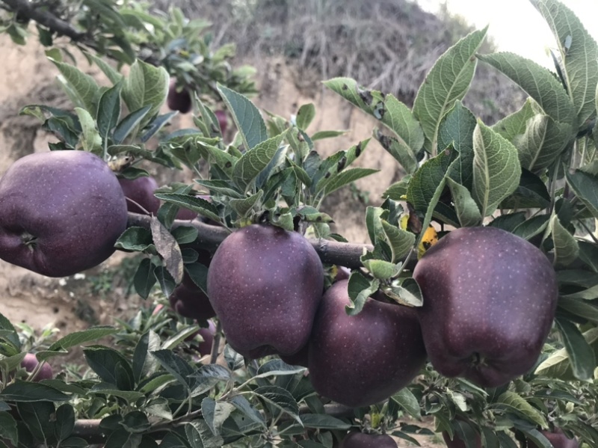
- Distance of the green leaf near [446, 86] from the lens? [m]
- 0.457 m.
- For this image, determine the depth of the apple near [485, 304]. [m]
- 0.393 m.
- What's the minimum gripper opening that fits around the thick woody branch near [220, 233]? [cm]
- 1.6 cm.
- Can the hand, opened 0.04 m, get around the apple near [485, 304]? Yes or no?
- No.
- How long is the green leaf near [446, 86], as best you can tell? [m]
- 0.080 m.
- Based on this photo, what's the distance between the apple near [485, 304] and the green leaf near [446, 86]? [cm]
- 13.9 cm.
